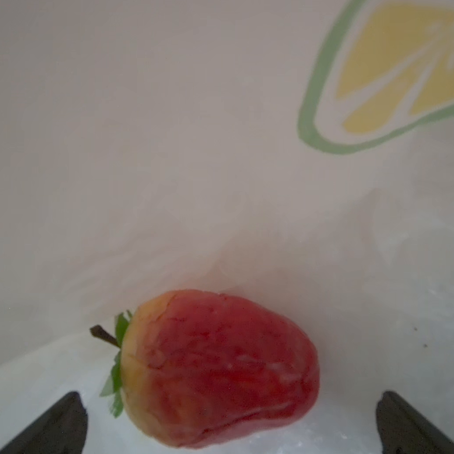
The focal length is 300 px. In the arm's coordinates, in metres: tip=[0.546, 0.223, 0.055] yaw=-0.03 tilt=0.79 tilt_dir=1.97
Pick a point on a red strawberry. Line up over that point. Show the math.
Red strawberry: at (219, 372)
Spot straight below the gripper: (234, 402)
Error right in the picture ≈ -0.005 m
Error up in the picture ≈ 0.009 m
Picture right, in the arm's axes = (cos(yaw), sin(yaw)) = (cos(-0.03), sin(-0.03)) = (1.000, -0.030)
Picture up, in the arm's axes = (-sin(yaw), cos(yaw)) = (0.030, 1.000)
Move = error right × picture right + error up × picture up = -0.005 × (1.000, -0.030) + 0.009 × (0.030, 1.000) = (-0.005, 0.009) m
Target = tip + move = (0.546, 0.223) + (-0.005, 0.009) = (0.541, 0.232) m
Distance to move = √((-0.005)² + 0.009²) = 0.010 m
Lined up already (within 0.02 m)? 0.010 < 0.02, so yes
